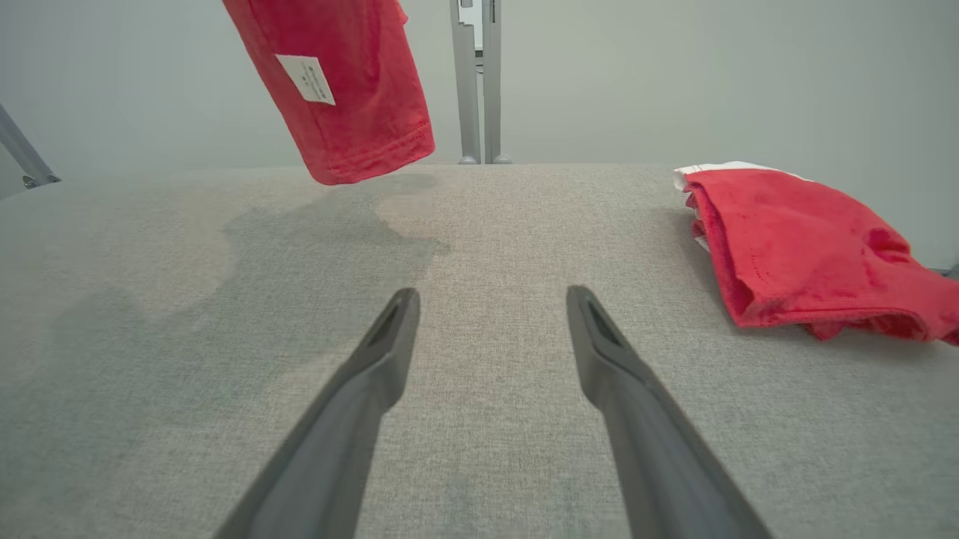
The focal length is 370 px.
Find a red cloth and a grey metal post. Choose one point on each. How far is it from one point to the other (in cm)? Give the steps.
Red cloth: at (364, 135), depth ≈ 23.3 cm
Grey metal post: at (464, 53), depth ≈ 63.0 cm
Gap across the image ≈ 29.1 cm
Depth gap = 63.0 − 23.3 = 39.7 cm
Straight-line distance = √(gap across the image² + depth gap²) = √(29.1² + 39.7²) = 49.2 cm
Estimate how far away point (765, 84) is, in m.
0.62
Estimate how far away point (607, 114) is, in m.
0.68
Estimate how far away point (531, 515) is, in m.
0.16
